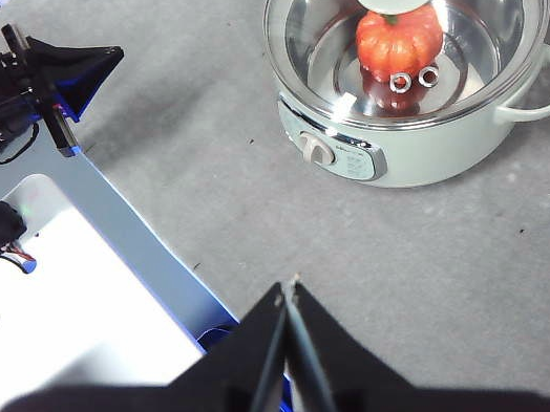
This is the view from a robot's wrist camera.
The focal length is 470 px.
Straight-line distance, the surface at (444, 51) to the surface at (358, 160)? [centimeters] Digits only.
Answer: 18.9
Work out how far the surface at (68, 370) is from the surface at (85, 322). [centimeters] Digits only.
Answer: 5.0
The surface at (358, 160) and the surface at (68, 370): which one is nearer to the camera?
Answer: surface at (358, 160)
